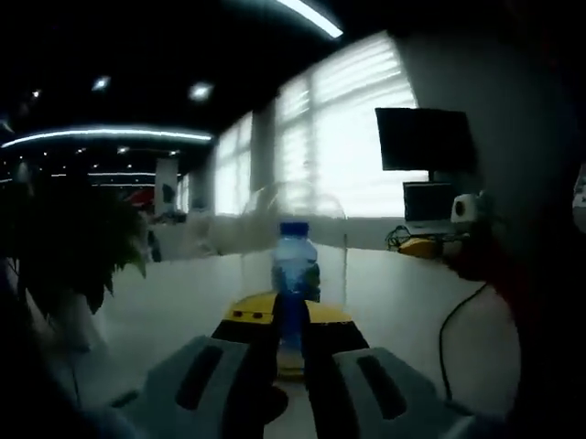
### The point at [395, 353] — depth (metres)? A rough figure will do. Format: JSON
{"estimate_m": 0.23}

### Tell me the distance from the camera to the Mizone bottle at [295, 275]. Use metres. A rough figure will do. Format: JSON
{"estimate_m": 0.25}

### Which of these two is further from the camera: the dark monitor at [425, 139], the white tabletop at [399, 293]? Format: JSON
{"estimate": "dark monitor"}

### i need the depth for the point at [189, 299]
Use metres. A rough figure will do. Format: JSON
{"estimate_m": 0.45}

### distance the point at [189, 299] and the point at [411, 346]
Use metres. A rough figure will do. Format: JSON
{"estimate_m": 0.54}

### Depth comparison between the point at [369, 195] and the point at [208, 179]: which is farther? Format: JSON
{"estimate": "point at [208, 179]"}

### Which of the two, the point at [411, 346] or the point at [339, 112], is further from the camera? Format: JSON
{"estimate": "point at [339, 112]"}

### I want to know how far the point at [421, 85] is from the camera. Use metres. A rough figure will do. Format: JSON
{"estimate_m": 1.06}

